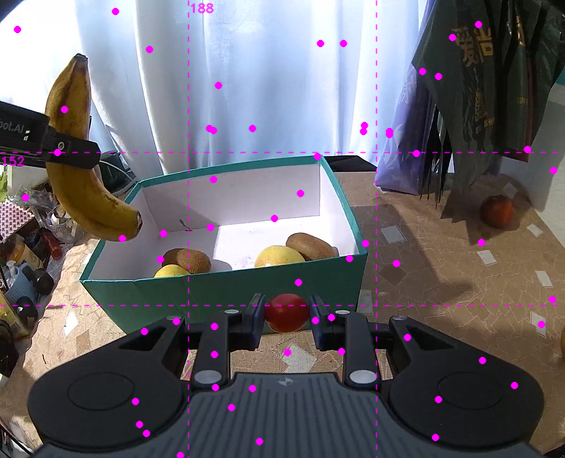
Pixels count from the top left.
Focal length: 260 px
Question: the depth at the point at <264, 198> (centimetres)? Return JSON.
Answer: {"value_cm": 40.3}

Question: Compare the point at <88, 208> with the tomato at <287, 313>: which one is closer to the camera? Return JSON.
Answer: {"value": "tomato at <287, 313>"}

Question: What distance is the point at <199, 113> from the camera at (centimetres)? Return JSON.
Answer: {"value_cm": 54.5}

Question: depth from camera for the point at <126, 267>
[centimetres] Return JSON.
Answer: {"value_cm": 30.9}

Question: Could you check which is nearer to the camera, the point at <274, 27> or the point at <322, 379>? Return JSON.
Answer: {"value": "point at <322, 379>"}

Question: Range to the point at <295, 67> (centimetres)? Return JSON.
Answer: {"value_cm": 48.8}

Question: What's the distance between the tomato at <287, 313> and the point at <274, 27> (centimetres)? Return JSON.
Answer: {"value_cm": 56.1}

